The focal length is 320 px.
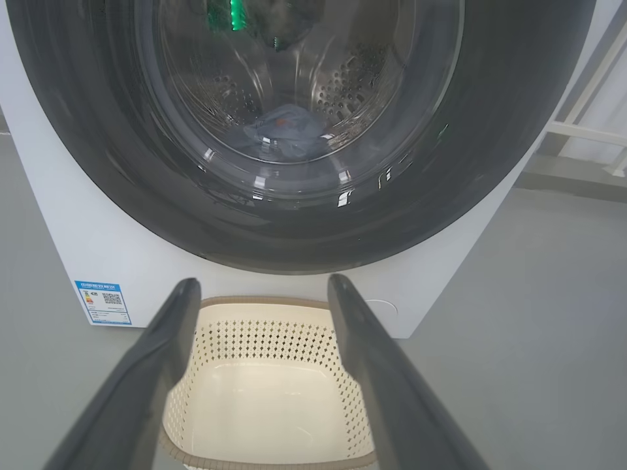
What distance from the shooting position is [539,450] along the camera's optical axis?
1.713 feet

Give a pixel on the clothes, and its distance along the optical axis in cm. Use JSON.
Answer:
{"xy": [284, 130], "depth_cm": 43.2}

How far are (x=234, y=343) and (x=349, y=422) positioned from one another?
208 mm

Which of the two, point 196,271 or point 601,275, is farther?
point 601,275

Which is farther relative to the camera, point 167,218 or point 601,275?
point 601,275

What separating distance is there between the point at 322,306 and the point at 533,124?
334 mm

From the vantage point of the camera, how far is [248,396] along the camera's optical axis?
19.83 inches

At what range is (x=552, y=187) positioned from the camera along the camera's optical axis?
1316 mm

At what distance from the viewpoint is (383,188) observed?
0.365 meters

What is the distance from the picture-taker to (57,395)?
1.414 feet

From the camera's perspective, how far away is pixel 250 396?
1.654ft

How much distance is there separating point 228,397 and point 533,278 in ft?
2.536

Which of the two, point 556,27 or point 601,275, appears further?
point 601,275

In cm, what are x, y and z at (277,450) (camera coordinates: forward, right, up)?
(45.4, -5.1, -30.7)

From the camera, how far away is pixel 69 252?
39.6 centimetres

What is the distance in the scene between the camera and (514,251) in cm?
93.0

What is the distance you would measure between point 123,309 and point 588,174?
5.428 feet

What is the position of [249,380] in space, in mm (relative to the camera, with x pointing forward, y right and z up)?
(523, -104, -241)

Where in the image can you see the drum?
[343, 84]
